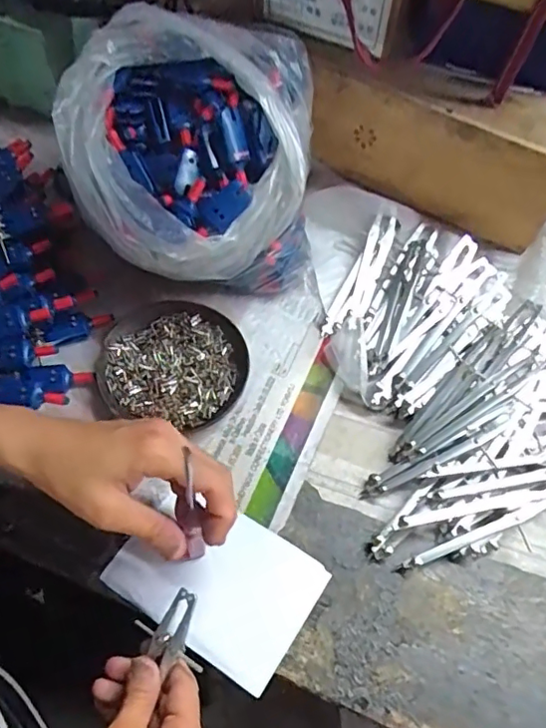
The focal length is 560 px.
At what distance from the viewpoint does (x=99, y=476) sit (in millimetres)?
304

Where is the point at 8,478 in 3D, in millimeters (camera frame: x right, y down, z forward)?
(-190, 82, 394)

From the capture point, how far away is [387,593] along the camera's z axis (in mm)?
384

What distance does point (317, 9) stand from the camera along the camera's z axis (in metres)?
0.492

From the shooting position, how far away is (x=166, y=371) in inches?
17.65

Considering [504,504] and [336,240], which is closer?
[504,504]

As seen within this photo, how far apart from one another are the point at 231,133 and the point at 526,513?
1.128 feet

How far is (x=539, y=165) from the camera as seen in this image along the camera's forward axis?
0.450 m

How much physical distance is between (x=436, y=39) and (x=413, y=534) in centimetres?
35.1

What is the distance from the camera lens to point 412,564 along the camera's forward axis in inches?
15.27

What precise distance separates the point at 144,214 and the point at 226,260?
0.222 feet

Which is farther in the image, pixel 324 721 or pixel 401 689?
pixel 324 721

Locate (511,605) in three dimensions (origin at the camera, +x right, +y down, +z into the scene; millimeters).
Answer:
(168, 170, 383)

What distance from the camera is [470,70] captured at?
1.505ft

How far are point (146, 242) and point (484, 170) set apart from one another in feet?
0.928

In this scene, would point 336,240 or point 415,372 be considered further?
point 336,240

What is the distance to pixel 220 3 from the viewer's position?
52.9cm

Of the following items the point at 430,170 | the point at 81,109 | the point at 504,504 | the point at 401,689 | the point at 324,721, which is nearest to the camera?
the point at 401,689

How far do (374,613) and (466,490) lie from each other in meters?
0.111

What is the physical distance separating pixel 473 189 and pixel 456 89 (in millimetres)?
81

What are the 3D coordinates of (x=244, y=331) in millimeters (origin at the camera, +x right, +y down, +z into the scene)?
(-24, -26, 481)

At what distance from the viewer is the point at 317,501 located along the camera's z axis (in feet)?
1.364

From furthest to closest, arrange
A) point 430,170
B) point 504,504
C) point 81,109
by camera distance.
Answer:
point 430,170
point 81,109
point 504,504
